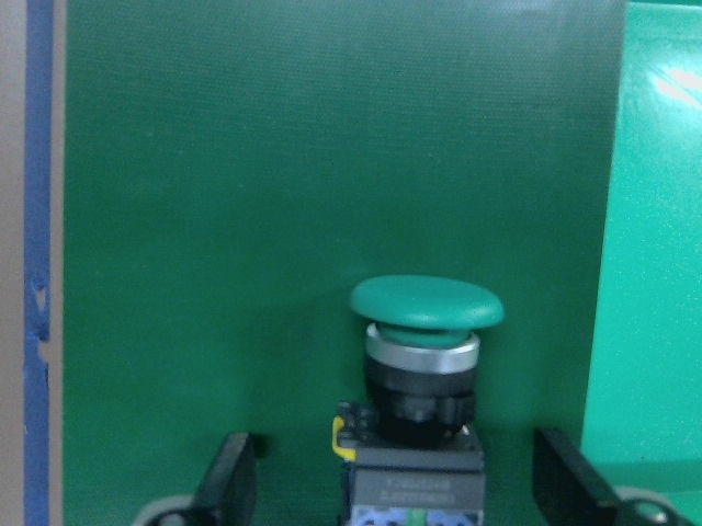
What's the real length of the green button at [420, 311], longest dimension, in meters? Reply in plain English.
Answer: The actual length of the green button at [420, 311] is close to 0.040 meters.
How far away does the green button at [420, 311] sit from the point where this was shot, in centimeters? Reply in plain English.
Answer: Along the camera's viewing axis, the green button at [420, 311] is 12.5 centimeters out.
